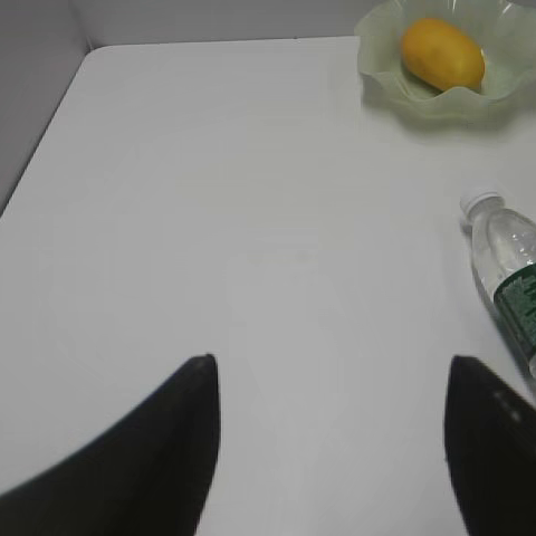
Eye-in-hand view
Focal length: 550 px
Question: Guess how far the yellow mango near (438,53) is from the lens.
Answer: 56.5 centimetres from the camera.

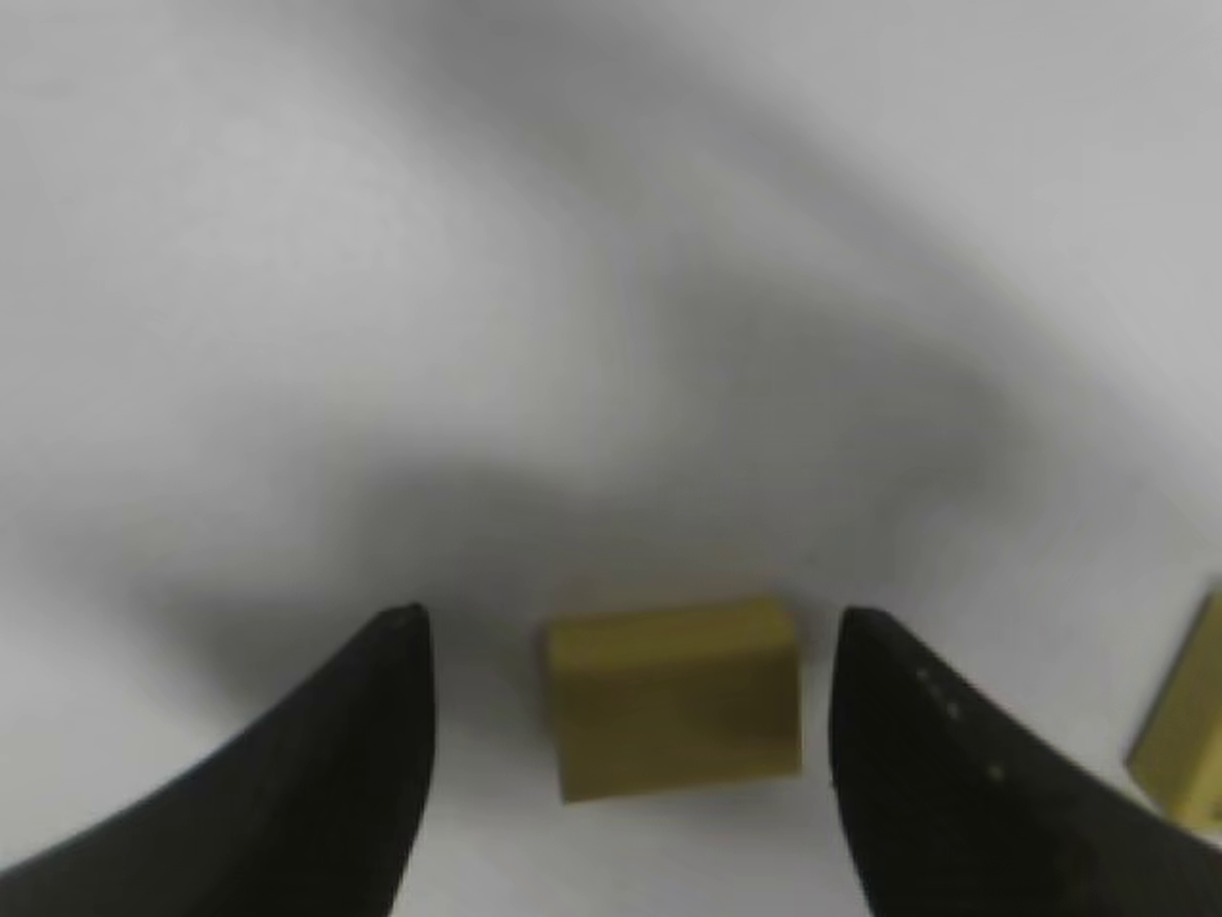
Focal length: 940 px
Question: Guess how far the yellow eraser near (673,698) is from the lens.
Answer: 11.9 centimetres from the camera.

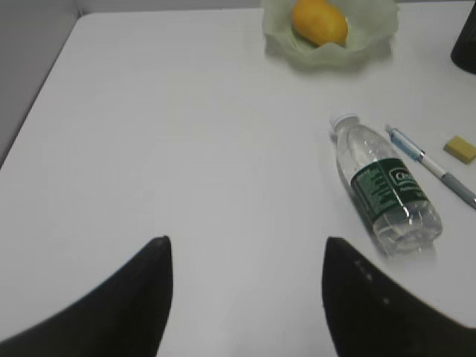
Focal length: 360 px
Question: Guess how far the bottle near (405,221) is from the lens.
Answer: 33.8 centimetres from the camera.

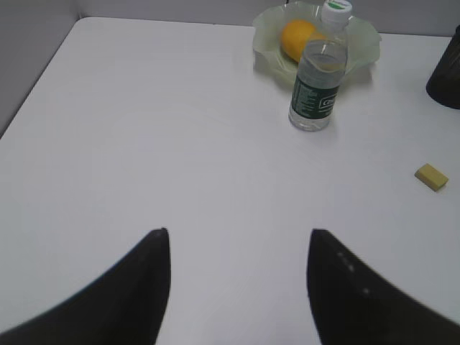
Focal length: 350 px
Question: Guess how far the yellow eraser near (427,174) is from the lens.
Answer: 44.5 centimetres from the camera.

